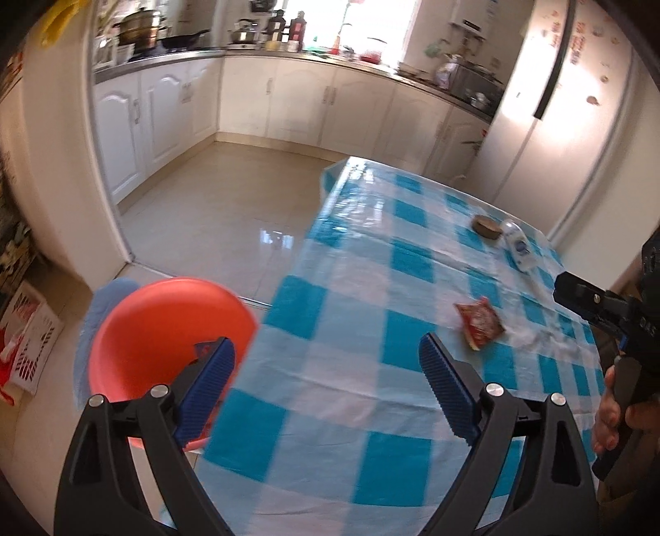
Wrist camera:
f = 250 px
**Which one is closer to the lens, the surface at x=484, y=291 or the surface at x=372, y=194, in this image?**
the surface at x=484, y=291

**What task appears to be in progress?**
Possibly clearing items off the table.

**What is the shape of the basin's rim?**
Round.

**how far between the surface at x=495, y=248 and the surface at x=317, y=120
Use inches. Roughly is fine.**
about 63 in

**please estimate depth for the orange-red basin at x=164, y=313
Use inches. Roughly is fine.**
about 11 in

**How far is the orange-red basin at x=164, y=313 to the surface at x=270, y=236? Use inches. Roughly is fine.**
about 34 in

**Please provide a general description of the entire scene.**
A table with a blue and white checked cover stands in the foreground and holds a small red packet and a few other items, while an orange-red basin sits beside it. Two dark gripper jaws extend into the view from the bottom, and a hand holding a black device is visible at the right. Behind the table is a kitchen area with white cabinets, a curved countertop bearing pots and bottles, a bright window and a tall refrigerator.

